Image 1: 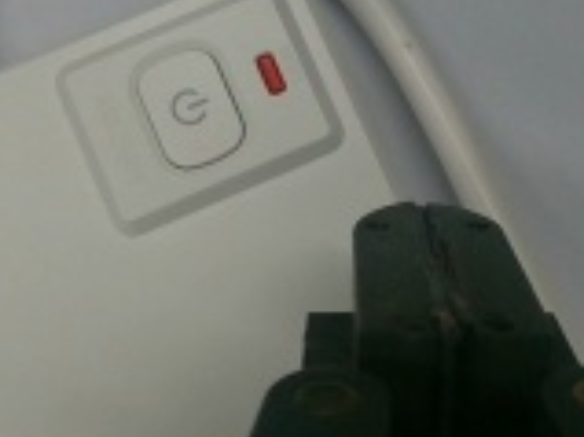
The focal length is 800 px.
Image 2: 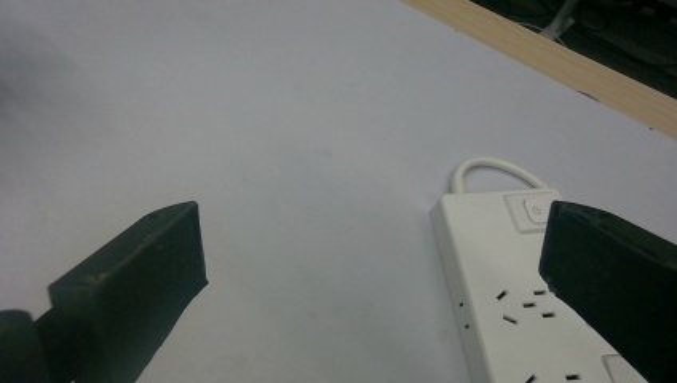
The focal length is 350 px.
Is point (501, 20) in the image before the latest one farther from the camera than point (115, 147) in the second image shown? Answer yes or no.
No

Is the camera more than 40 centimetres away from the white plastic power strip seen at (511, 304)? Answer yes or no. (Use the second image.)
No

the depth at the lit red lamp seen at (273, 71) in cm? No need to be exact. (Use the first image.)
13 centimetres

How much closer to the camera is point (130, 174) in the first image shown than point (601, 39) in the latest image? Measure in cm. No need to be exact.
128 centimetres

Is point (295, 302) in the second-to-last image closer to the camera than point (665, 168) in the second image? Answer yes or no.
Yes

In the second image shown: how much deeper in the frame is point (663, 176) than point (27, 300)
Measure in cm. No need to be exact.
7 centimetres

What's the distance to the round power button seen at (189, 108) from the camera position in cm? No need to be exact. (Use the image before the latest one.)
13 centimetres

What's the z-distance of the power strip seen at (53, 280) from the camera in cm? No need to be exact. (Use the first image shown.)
13 centimetres

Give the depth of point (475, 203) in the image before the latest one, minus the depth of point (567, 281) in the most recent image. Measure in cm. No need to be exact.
6 centimetres

